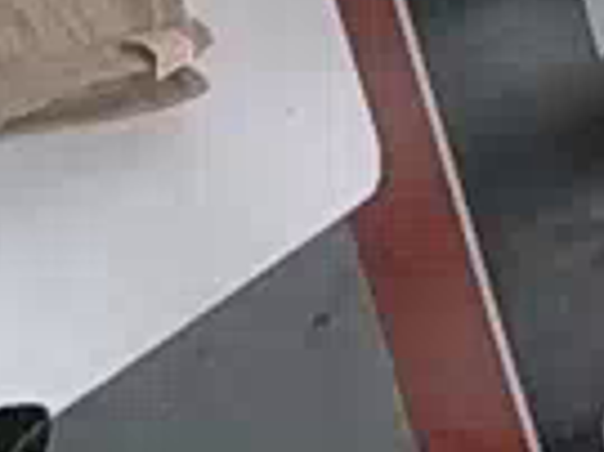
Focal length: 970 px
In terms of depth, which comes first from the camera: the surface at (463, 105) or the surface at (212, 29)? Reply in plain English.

The surface at (463, 105) and the surface at (212, 29) differ in depth, and the closer of them is the surface at (212, 29).

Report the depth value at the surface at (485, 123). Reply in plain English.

The image puts the surface at (485, 123) at a depth of 3.91 m.

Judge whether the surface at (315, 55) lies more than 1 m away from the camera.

No

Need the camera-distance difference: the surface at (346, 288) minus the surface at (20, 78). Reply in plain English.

Relative to the camera, the surface at (346, 288) is deeper than the surface at (20, 78) by 2.17 m.

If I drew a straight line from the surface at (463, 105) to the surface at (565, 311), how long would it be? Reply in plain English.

The surface at (463, 105) and the surface at (565, 311) sit about 1.22 m from each other.

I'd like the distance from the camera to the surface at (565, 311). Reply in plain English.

The depth of the surface at (565, 311) is 4.33 m.

